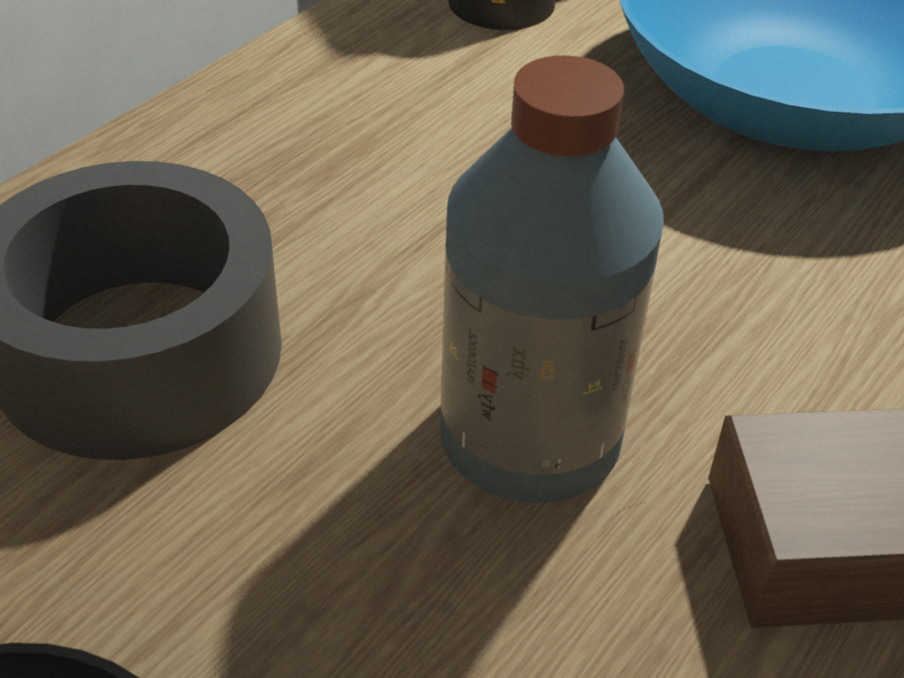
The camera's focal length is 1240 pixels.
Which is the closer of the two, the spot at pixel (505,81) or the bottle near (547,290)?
bottle near (547,290)
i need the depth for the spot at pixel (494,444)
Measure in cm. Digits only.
39.7
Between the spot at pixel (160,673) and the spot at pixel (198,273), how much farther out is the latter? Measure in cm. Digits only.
11.2
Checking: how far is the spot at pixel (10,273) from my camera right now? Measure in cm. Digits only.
42.8
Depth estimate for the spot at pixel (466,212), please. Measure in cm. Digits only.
35.5
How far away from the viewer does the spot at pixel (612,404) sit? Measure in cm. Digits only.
39.1
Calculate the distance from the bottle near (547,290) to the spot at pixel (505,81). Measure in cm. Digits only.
27.2
